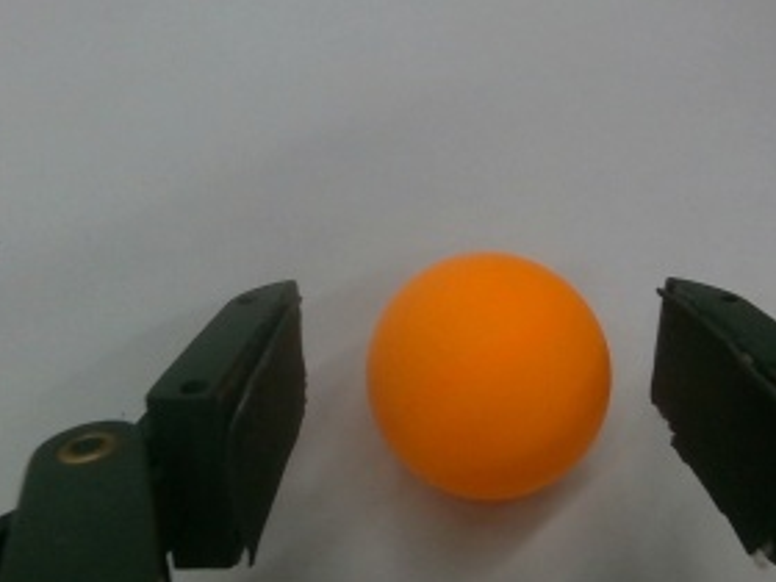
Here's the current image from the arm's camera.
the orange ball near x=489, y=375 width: 3.9 centimetres
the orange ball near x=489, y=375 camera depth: 8.6 centimetres
